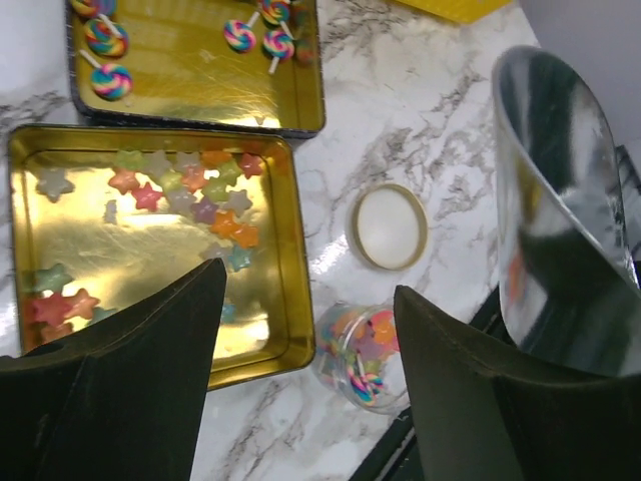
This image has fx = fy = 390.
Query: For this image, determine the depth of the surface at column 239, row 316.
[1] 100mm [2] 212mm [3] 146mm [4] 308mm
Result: 4
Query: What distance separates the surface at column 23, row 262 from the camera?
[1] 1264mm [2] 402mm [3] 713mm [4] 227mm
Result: 4
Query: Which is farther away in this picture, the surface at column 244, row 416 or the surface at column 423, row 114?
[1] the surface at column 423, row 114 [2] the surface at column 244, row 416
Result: 1
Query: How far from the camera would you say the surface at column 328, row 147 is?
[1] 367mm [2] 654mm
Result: 1
